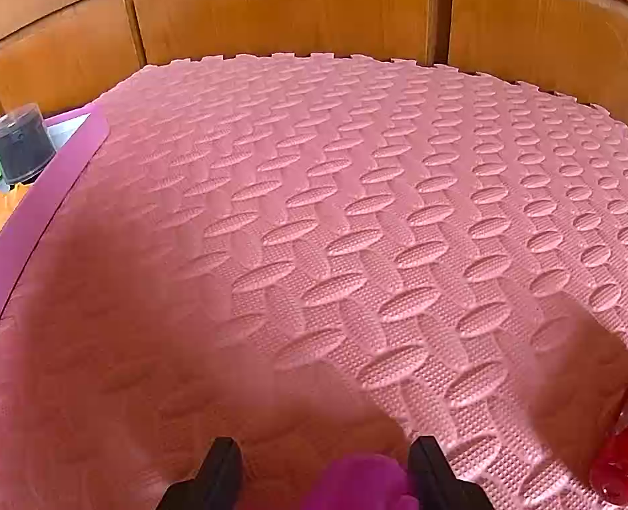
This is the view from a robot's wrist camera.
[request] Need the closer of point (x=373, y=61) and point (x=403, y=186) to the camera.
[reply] point (x=403, y=186)
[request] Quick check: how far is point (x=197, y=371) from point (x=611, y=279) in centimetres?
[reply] 20.1
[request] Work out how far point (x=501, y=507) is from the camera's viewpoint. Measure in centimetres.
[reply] 9.9
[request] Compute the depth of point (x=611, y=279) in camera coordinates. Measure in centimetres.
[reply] 17.1
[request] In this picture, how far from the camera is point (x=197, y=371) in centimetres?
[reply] 14.2
